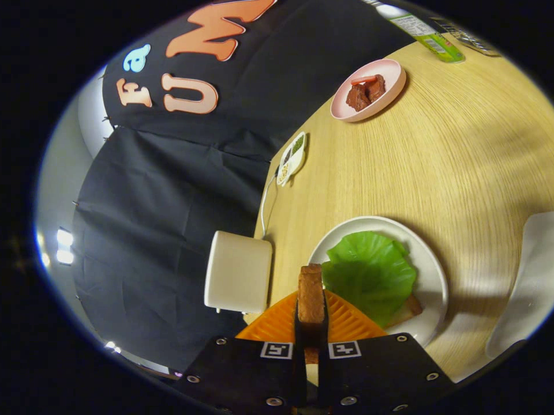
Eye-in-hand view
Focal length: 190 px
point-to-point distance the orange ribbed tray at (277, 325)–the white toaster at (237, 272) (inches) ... 13.4
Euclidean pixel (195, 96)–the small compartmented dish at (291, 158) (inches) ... 23.6
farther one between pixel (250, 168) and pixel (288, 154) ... pixel (250, 168)
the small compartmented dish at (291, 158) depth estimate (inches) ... 20.8
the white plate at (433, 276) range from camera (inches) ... 4.0
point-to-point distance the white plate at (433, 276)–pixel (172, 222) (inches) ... 45.0
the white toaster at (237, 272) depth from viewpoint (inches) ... 15.9
